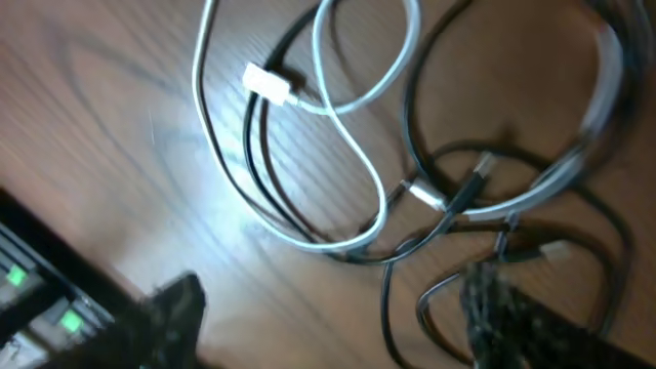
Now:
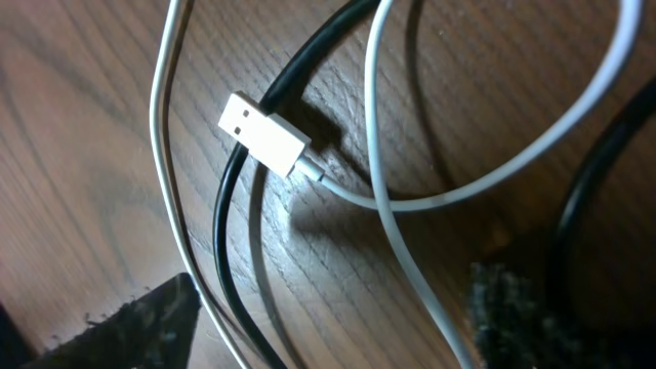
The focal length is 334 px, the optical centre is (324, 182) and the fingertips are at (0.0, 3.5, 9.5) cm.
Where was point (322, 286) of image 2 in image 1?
[305, 165]
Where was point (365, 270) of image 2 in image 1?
[326, 151]
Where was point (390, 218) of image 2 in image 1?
[334, 117]
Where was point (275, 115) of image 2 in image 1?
[272, 71]
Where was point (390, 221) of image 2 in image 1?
[335, 119]
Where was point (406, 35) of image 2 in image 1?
[331, 29]
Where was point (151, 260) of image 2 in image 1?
[197, 179]
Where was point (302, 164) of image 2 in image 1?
[289, 96]
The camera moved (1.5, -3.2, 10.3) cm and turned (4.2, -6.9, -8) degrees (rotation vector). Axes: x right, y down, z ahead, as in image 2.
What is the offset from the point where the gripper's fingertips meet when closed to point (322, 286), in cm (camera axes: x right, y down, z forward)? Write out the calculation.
Same point in image 1: (305, 165)
Lens distortion: small
Corrected for the turn = (305, 165) rotated by (-4.2, 6.9, 8) degrees = (346, 190)
Disparity in y = 190 - 286 = -96 px
Pixels from centre = 190 - 182 = 8 px
Depth = (focal length * move down - pixels from centre * move ahead) / disparity = (334 * (-3.2) - 8 * 10.3) / (-96) = (-1068.8 - 82.4) / (-96) = -1151.2 / (-96) = 12.0 cm
Right of the camera = (x - centre x) * depth / focal length = (322 - 324) * 12.0 / 334 = -0.1 cm
Down from the camera = (y - centre y) * depth / focal length = (286 - 182) * 12.0 / 334 = 3.7 cm
Offset = (right, down, depth) - fingertips = (-0.1, 3.7, 12.0) - (0.0, 3.5, 9.5) = (-0.1, 0.2, 2.5) cm
If I closed now, would that point be between the fingertips? no
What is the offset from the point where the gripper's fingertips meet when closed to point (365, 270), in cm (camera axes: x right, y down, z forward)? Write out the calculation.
Same point in image 1: (326, 151)
Lens distortion: small
Corrected for the turn = (326, 151) rotated by (-4.2, 6.9, 8) degrees = (369, 179)
Disparity in y = 179 - 270 = -91 px
Pixels from centre = 179 - 182 = -3 px
Depth = (focal length * move down - pixels from centre * move ahead) / disparity = (334 * (-3.2) - (-3) * 10.3) / (-91) = (-1068.8 - (-30.9)) / (-91) = -1037.9 / (-91) = 11.4 cm
Right of the camera = (x - centre x) * depth / focal length = (365 - 324) * 11.4 / 334 = 1.4 cm
Down from the camera = (y - centre y) * depth / focal length = (270 - 182) * 11.4 / 334 = 3.0 cm
Offset = (right, down, depth) - fingertips = (1.4, 3.0, 11.4) - (0.0, 3.5, 9.5) = (1.4, -0.5, 1.9) cm
If I closed now, would that point be between the fingertips? no
